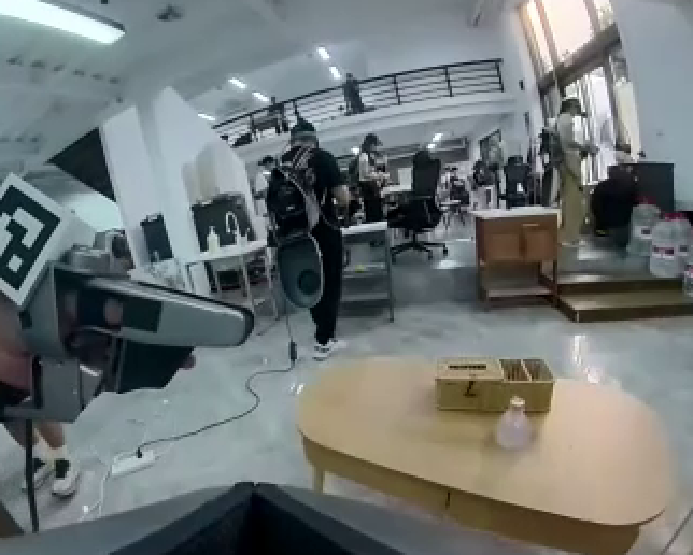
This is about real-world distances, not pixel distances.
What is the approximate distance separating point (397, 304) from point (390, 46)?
6.96 metres

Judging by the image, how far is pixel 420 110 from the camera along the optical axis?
799.7cm

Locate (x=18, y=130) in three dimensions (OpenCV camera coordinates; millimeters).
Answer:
(-3906, -2125, 2716)

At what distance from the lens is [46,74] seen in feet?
6.66

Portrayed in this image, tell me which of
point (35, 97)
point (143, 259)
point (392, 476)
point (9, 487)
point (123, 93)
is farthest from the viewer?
point (143, 259)

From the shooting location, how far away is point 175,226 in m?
3.27

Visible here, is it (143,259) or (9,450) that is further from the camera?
(143,259)

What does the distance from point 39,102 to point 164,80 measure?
1511mm

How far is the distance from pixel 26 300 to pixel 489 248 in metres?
2.89

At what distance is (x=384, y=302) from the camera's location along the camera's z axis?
10.380 feet

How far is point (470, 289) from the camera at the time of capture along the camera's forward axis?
3.13 m

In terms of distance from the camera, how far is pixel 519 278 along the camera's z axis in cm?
298.0

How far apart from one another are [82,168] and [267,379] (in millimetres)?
4660

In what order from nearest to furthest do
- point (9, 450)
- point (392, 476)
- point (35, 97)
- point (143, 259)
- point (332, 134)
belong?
point (392, 476), point (9, 450), point (35, 97), point (143, 259), point (332, 134)

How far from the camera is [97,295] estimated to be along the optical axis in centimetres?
15.8

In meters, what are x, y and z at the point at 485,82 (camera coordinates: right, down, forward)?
(3.555, -4.769, 7.765)

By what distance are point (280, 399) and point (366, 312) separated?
1447mm

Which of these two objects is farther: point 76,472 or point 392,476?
point 76,472

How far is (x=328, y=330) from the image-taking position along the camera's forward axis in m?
2.46

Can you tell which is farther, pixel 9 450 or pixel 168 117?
pixel 168 117

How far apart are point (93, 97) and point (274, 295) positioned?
2.94 metres

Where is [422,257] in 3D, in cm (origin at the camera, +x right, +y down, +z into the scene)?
(83.8, -22.9, 371.8)

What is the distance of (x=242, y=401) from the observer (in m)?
1.84
